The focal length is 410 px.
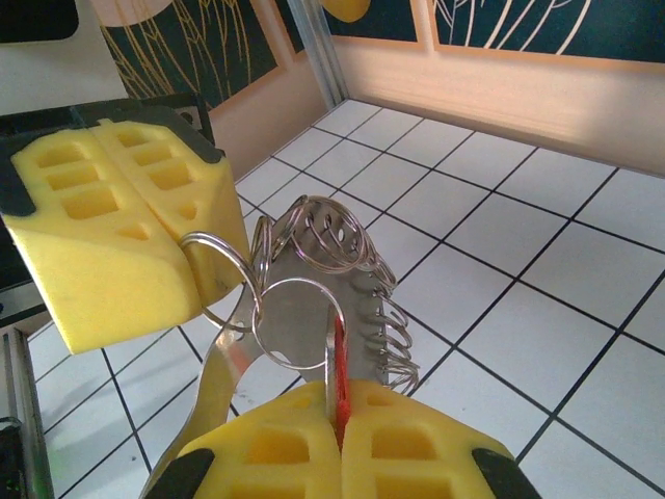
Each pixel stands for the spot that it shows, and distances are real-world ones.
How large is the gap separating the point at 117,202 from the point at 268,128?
2.470 ft

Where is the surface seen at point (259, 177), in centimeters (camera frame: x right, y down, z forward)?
(-12.9, -13.6, 72.8)

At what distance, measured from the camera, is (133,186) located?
9.4 cm

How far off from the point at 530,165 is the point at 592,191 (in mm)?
85

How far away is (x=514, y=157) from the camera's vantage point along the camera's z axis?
0.546 metres

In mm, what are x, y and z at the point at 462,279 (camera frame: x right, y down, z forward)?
(142, 28, 446)

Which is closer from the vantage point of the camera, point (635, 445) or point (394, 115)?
point (635, 445)

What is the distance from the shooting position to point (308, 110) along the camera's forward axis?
840 millimetres

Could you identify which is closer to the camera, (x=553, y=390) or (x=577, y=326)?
(x=553, y=390)

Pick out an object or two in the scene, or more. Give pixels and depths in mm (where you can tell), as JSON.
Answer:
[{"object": "key", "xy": [338, 379], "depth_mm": 79}, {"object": "silver ring", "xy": [273, 358]}]

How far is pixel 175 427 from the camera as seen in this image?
1.448 feet

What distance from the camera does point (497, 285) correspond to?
428 mm

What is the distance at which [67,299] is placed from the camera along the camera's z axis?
85 mm

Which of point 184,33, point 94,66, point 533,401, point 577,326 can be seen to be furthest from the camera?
point 184,33

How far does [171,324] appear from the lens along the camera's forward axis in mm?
87

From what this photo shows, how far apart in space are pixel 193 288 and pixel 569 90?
55.0cm

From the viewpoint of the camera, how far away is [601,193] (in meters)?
0.460

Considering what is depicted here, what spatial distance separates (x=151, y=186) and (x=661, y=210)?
1.655 ft
